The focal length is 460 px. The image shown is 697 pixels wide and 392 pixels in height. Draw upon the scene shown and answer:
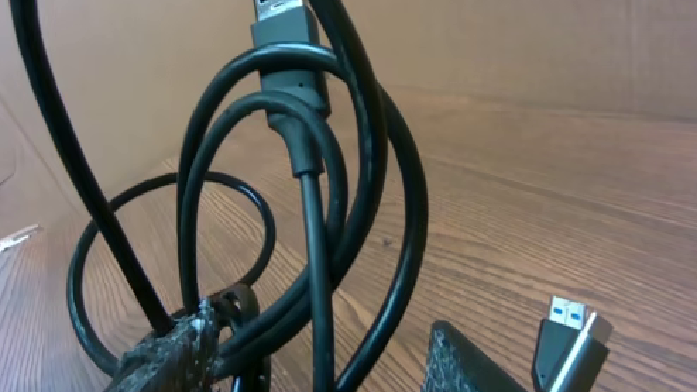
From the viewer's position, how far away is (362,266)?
0.451 m

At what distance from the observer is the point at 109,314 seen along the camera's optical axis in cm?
52.6

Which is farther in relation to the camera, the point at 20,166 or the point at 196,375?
the point at 20,166

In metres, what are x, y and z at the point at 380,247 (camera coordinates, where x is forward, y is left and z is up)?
(0.465, -0.031, -0.051)

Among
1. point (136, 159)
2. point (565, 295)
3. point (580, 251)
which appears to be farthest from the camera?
point (136, 159)

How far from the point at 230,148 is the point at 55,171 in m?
0.346

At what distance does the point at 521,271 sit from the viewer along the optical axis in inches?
14.93

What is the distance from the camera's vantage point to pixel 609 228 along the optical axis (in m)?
0.388

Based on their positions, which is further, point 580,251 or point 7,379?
point 7,379

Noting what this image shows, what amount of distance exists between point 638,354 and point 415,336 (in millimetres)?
144

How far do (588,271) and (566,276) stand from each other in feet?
0.055

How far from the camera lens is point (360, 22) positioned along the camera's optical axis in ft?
2.870

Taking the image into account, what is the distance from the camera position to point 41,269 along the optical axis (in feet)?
2.305

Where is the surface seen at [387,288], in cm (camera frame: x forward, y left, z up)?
(41.3, -3.4, -8.1)

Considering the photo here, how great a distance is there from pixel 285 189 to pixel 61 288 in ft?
1.132

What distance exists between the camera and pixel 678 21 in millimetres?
440

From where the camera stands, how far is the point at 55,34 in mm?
803

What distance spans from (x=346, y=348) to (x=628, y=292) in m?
0.209

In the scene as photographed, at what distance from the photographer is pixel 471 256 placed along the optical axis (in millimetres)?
413

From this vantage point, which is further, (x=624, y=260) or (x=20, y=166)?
(x=20, y=166)

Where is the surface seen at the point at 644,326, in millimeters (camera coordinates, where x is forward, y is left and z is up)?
(307, -190, -84)

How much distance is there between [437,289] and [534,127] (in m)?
0.281

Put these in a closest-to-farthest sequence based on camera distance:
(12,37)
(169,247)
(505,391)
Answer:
(505,391)
(169,247)
(12,37)
